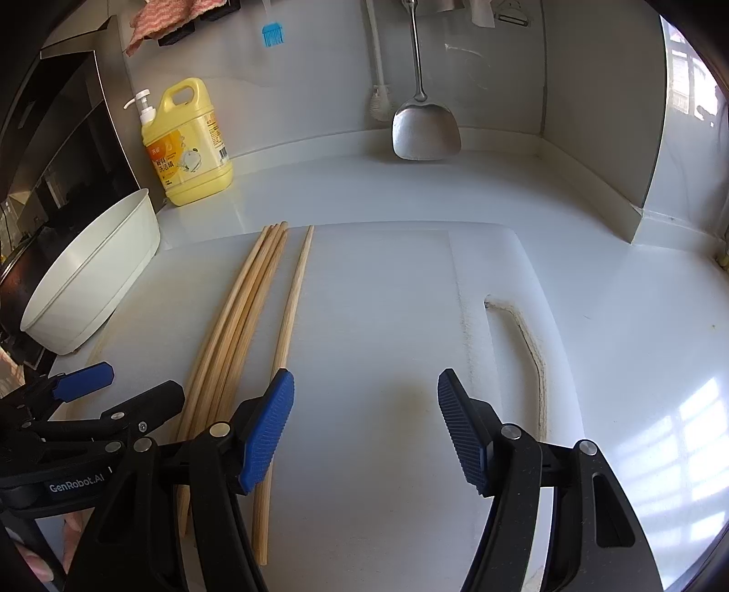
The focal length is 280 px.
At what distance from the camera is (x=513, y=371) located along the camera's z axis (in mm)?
130

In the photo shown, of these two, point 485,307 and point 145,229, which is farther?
point 145,229

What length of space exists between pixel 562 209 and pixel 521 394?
24.7 cm

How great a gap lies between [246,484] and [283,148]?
19.21 inches

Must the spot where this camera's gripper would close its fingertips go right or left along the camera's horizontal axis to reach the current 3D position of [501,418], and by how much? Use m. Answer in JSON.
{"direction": "right", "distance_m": 0.063}

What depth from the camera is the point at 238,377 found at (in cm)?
14.4

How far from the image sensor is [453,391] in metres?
0.10

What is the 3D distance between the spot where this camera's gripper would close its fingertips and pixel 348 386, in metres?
0.01

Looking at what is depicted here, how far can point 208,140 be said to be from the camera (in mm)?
330

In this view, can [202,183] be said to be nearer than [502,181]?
No

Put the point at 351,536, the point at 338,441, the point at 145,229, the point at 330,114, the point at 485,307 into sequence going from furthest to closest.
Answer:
the point at 330,114, the point at 145,229, the point at 485,307, the point at 338,441, the point at 351,536

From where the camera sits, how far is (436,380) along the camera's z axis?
133 millimetres

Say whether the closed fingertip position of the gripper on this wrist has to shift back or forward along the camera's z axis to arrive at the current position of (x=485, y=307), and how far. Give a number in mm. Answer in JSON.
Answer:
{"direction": "forward", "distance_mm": 30}

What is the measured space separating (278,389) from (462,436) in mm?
69

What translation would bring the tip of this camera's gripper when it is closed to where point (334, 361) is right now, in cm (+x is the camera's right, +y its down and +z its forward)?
(-1.8, -1.0, 1.7)

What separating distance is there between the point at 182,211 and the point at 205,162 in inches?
3.69

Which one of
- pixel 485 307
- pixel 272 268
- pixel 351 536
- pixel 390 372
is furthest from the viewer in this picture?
pixel 272 268

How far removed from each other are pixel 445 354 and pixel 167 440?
0.17 meters

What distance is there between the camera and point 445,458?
0.11 meters

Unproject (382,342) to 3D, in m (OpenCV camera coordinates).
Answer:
(0.009, 0.017, 0.151)

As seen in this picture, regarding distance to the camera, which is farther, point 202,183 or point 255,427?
point 202,183

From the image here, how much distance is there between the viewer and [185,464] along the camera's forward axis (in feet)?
0.20

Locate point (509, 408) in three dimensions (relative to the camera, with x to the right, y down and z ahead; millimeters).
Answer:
(69, 47, 117)

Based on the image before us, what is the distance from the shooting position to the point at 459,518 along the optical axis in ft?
0.29

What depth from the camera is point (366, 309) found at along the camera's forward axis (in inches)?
6.62

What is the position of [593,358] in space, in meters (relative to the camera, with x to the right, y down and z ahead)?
(0.143, 0.029, 0.131)

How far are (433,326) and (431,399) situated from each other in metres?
0.04
